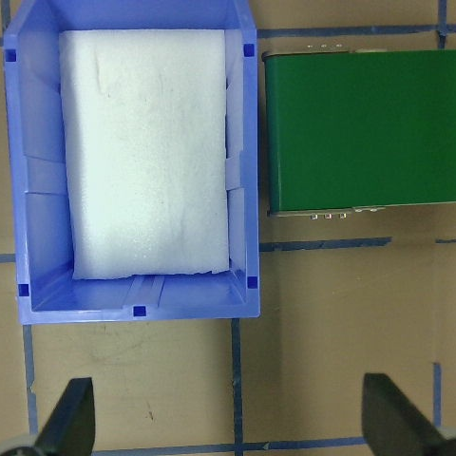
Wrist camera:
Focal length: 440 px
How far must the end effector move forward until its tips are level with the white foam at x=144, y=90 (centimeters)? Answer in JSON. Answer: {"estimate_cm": 32.0}
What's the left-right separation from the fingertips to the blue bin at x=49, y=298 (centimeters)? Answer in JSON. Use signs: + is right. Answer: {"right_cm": -14.3}
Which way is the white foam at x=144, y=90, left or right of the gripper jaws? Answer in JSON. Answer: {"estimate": "left"}
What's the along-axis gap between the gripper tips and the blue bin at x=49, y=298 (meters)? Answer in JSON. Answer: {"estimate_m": 0.238}
